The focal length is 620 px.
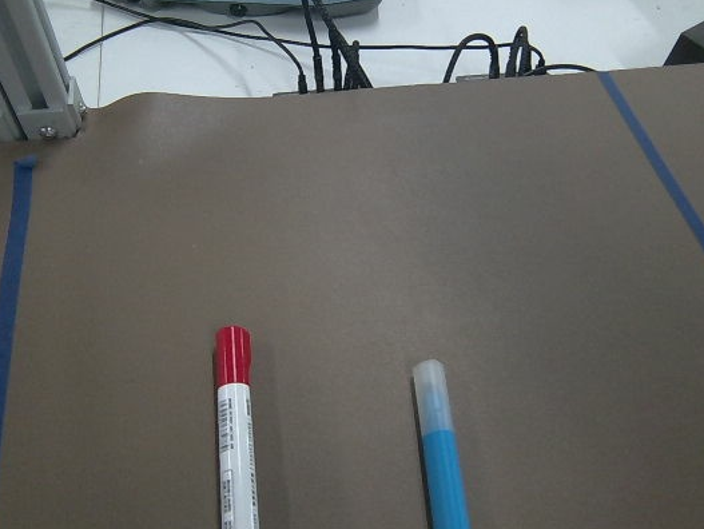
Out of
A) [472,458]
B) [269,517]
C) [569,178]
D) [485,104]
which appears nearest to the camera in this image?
[269,517]

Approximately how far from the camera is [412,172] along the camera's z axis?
0.40 m

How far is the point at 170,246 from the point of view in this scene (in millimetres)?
349

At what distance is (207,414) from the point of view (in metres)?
0.30

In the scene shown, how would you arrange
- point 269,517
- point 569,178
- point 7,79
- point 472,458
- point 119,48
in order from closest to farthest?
point 269,517 < point 472,458 < point 7,79 < point 569,178 < point 119,48

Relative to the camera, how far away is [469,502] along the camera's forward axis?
11.04 inches

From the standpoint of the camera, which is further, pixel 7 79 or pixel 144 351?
pixel 7 79

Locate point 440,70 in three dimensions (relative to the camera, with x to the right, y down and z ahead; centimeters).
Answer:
(8.8, -19.5, 61.8)

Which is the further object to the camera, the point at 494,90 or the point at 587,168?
the point at 494,90

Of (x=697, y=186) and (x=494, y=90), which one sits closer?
(x=697, y=186)

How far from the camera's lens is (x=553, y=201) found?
15.34 inches

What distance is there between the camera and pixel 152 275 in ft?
1.11

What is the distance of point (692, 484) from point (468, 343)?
122 millimetres

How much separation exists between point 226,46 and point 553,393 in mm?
477

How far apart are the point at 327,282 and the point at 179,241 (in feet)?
0.29

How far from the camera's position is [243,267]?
0.34 m

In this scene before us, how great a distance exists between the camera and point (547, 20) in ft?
2.24

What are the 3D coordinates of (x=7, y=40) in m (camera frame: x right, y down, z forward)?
(-0.183, -0.119, 0.327)

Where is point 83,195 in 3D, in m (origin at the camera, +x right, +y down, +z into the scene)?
(-0.158, -0.041, 0.365)

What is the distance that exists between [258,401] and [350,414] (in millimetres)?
45

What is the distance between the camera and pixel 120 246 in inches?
13.67

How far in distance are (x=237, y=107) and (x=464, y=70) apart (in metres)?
0.29

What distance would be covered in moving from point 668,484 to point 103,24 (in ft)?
2.07
